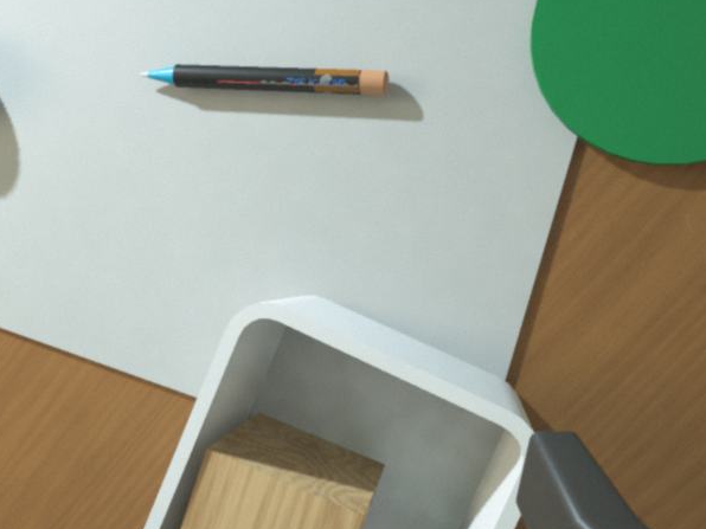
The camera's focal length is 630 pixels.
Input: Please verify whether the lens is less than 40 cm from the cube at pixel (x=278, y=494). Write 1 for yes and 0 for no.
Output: 1
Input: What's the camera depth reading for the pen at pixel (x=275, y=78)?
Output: 25.7 cm
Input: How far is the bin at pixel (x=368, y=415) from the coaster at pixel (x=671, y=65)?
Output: 17.3 cm
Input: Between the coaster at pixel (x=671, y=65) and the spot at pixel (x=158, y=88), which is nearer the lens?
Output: the coaster at pixel (x=671, y=65)
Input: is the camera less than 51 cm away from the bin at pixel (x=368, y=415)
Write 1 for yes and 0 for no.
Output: 1
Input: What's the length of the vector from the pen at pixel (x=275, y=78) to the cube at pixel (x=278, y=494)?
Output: 16.1 cm
